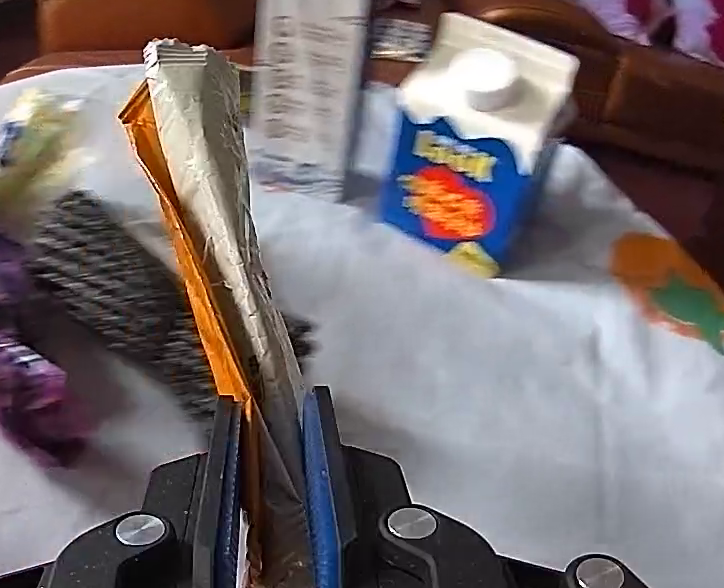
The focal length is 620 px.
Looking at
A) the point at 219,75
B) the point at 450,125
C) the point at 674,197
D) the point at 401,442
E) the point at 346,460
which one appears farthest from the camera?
the point at 674,197

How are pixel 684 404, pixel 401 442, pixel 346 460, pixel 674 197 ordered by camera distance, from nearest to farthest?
pixel 346 460
pixel 401 442
pixel 684 404
pixel 674 197

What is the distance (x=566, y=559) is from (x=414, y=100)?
21.0 cm

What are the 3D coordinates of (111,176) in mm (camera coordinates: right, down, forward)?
(-136, -64, 314)

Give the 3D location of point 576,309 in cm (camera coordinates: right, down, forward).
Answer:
(10.6, 0.8, 29.1)

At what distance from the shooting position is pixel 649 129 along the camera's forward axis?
1842 mm

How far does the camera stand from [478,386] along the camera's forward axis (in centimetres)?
24.6

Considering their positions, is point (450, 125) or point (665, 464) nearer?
point (665, 464)

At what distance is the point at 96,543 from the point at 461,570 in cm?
4.6

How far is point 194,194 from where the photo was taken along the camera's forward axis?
14.4cm

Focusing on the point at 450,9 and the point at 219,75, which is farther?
the point at 450,9

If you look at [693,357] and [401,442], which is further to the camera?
[693,357]

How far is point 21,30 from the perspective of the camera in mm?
2170

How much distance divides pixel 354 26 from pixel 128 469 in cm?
21.9

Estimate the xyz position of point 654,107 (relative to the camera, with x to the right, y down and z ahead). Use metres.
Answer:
(0.974, -0.580, 1.790)

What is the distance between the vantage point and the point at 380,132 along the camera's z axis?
0.402 m

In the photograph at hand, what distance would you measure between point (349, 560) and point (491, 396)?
0.577 feet

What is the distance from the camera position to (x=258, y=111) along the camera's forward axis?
316 millimetres

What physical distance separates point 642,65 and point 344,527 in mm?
2016

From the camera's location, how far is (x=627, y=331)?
0.924 ft

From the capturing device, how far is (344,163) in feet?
1.067

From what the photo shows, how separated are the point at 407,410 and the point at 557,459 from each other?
6.1 centimetres

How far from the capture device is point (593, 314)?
0.951 feet
